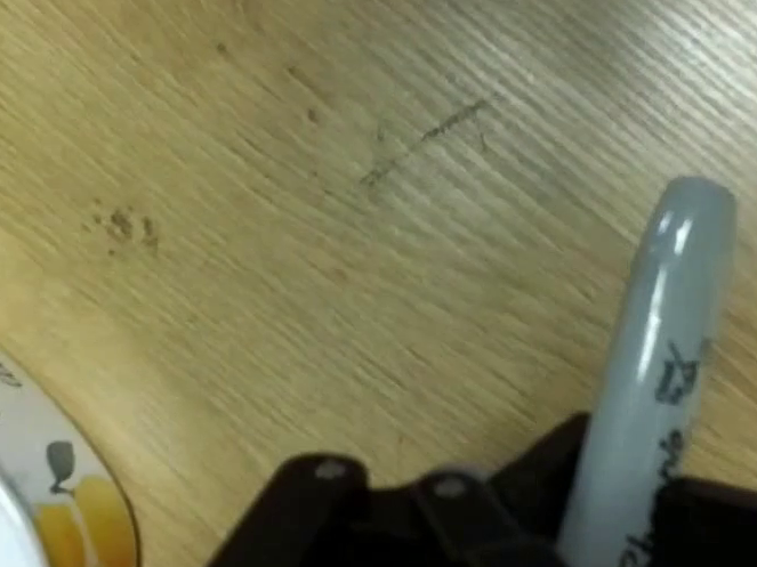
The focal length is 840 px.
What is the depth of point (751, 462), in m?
0.245
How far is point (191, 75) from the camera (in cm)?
25.4
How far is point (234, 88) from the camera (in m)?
0.253
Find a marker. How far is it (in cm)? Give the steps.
Location: (654, 382)
Endpoints: (600, 387), (694, 411)
Size in the image = sqrt((694 - 600)^2 + (411 - 387)^2) = 97 px
Real size: about 1.6 cm
Distance from the camera = focal length * real size / size in the image = 840 * 1.6 / 97 = 13.9 cm
